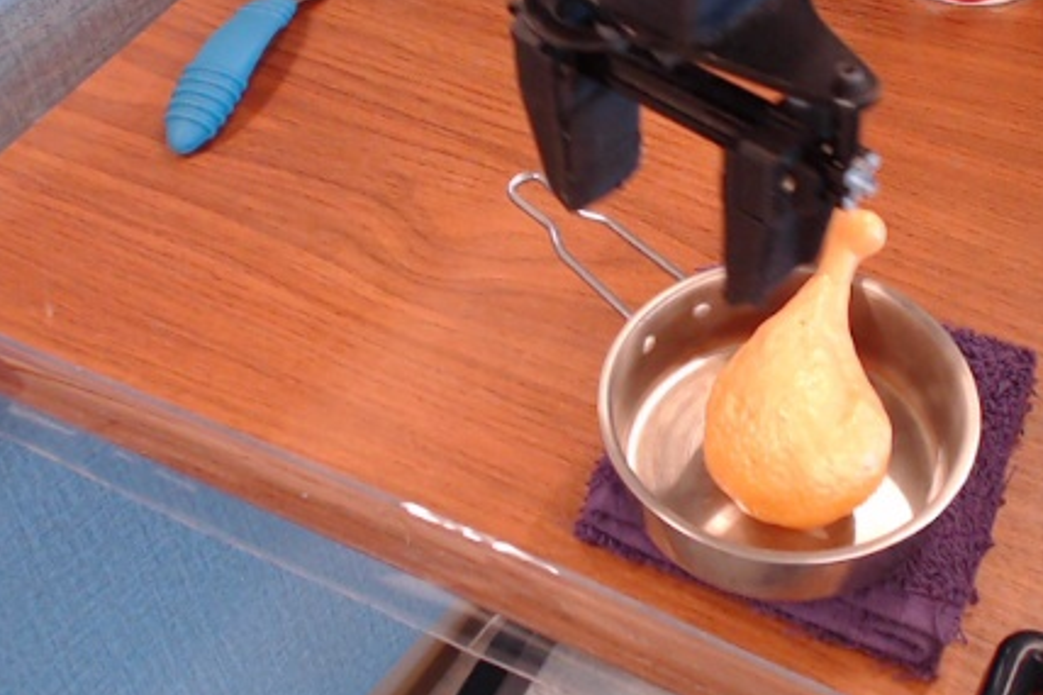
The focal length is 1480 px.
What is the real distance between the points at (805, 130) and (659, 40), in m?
0.04
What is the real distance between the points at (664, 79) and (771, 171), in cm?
3.9
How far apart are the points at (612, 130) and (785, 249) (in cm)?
5.7
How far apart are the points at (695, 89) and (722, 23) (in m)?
0.02
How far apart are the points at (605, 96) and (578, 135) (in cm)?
1.1
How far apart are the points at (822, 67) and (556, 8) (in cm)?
7.2
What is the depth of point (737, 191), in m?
0.31
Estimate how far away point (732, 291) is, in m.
0.33
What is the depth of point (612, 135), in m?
0.36
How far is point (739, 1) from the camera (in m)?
0.30
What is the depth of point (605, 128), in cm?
35.8
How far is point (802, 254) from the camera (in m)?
0.34
